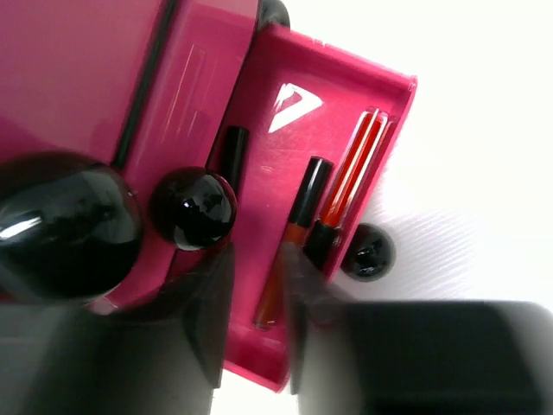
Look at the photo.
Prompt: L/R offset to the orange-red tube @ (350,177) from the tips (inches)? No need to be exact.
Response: 2 in right.

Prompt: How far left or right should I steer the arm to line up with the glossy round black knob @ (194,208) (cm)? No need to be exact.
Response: 2 cm left.

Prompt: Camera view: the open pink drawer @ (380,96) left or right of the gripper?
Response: Right.

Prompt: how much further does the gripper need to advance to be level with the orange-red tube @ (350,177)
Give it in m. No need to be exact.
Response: 0.04 m.

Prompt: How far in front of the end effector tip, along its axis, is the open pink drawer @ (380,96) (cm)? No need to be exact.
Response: 7 cm.

